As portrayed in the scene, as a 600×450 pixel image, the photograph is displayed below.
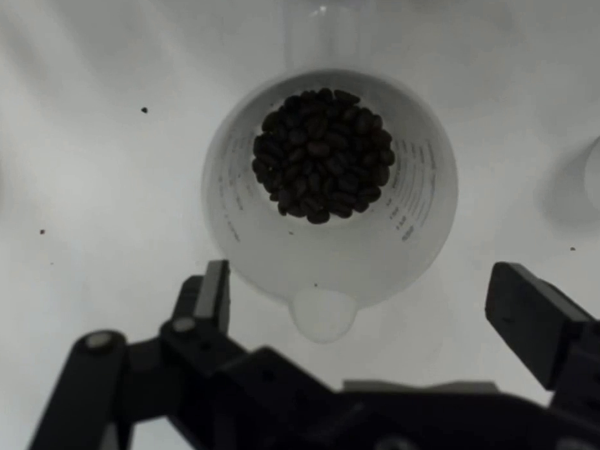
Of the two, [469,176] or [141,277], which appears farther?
[141,277]

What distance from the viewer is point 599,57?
0.713 ft

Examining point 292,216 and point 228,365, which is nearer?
point 228,365

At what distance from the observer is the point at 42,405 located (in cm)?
28.7

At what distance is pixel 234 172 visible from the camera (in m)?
0.225

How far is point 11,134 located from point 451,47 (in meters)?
0.224

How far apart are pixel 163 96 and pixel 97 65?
0.036 metres

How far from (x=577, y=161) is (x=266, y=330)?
175mm

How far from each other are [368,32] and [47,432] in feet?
0.659

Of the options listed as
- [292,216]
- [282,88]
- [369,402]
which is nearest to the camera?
[369,402]

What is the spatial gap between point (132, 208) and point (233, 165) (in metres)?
0.066

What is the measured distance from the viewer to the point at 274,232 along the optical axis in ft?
0.763

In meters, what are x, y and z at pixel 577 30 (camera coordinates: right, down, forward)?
(0.120, -0.085, 0.215)

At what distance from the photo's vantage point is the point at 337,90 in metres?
0.224

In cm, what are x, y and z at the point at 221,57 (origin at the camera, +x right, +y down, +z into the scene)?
(-3.8, -8.0, 22.5)

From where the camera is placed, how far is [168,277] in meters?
0.259

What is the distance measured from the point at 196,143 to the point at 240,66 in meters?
0.044

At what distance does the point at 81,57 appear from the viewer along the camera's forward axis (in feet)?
0.749

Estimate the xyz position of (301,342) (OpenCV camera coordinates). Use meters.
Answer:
(0.000, 0.065, 0.264)

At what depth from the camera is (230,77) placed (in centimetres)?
22.7

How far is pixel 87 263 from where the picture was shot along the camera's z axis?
259 millimetres

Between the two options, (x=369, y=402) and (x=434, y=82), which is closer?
(x=369, y=402)

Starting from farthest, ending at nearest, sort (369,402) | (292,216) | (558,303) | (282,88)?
(292,216)
(282,88)
(558,303)
(369,402)
